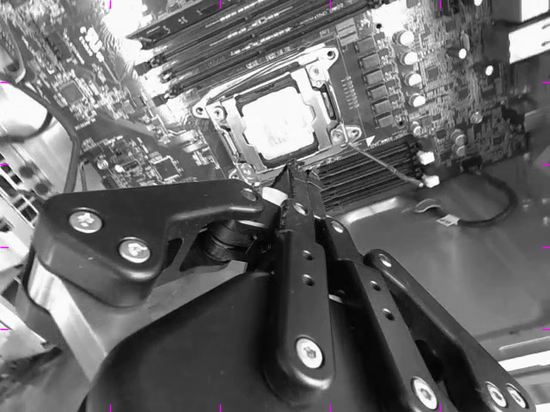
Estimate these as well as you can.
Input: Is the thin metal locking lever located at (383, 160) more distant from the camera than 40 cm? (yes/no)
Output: No.
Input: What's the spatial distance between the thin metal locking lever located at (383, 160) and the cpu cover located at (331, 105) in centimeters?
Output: Approximately 5.8 cm.
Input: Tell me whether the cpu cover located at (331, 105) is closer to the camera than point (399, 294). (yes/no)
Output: No.
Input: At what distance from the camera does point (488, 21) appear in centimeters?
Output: Approximately 20.3 cm.
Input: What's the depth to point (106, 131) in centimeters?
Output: Approximately 24.2 cm.
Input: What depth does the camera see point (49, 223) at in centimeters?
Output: Approximately 6.5 cm.
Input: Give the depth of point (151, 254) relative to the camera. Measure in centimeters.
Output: Approximately 7.1 cm.
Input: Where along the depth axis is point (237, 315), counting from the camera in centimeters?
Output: Approximately 7.1 cm.
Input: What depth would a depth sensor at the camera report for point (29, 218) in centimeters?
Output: Approximately 20.8 cm.
